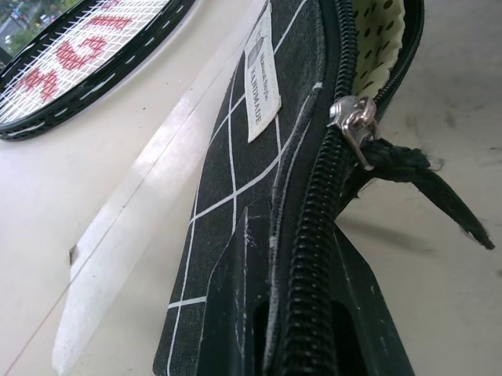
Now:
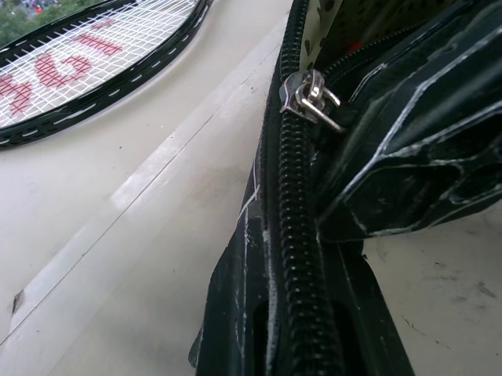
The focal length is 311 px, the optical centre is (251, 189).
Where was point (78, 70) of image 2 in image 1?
[94, 49]
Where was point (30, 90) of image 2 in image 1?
[56, 76]
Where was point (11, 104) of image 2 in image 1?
[41, 92]
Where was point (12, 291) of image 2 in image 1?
[67, 246]
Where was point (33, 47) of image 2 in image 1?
[52, 40]
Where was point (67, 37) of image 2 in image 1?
[81, 23]
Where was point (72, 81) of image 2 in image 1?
[91, 59]
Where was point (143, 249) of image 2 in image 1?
[178, 191]
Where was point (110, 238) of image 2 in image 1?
[146, 187]
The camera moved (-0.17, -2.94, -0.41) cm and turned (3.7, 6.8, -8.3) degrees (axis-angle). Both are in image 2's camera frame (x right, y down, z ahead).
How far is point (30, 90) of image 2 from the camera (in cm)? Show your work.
In image 1: (56, 76)
Lens distortion: small
Without the rotation = (56, 76) rotated by (-3.7, -6.8, 8.3) degrees = (25, 59)
Disparity in y = 59 - 90 = -31 px
Pixels from centre = 59 - 189 = -130 px
Depth = (focal length * move down - pixels from centre * move ahead) / disparity = (311 * (-2.94) - (-130) * (-0.41)) / (-31) = (-914.34 - 53.3) / (-31) = -967.64 / (-31) = 31.2 cm
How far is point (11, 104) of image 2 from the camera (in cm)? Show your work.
In image 1: (41, 92)
Lens distortion: too large to triangulate
Estimated depth ~ 29.4 cm
